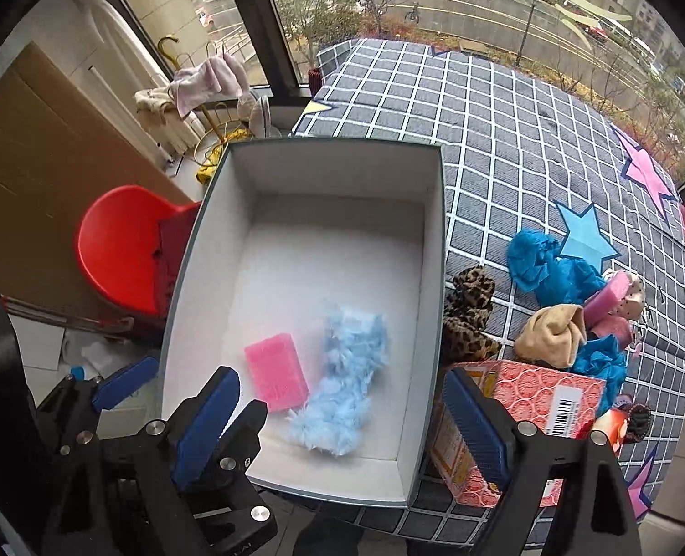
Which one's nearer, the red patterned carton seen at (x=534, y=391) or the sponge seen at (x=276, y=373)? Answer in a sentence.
Of the red patterned carton seen at (x=534, y=391) and the sponge seen at (x=276, y=373), the shallower in depth is the red patterned carton.
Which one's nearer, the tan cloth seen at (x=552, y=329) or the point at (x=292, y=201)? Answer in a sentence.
Of the tan cloth seen at (x=552, y=329) and the point at (x=292, y=201), the shallower in depth is the tan cloth seen at (x=552, y=329).
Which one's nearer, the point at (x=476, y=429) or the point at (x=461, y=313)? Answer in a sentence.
Of the point at (x=476, y=429) and the point at (x=461, y=313), the shallower in depth is the point at (x=476, y=429).
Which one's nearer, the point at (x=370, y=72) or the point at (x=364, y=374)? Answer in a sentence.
Of the point at (x=370, y=72) and the point at (x=364, y=374), the shallower in depth is the point at (x=364, y=374).
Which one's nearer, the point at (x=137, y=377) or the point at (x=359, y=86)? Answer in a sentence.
Of the point at (x=137, y=377) and the point at (x=359, y=86), the shallower in depth is the point at (x=137, y=377).
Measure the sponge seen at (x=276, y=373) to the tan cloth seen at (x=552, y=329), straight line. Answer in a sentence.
The vector from the sponge seen at (x=276, y=373) to the tan cloth seen at (x=552, y=329) has a length of 26.0 centimetres.
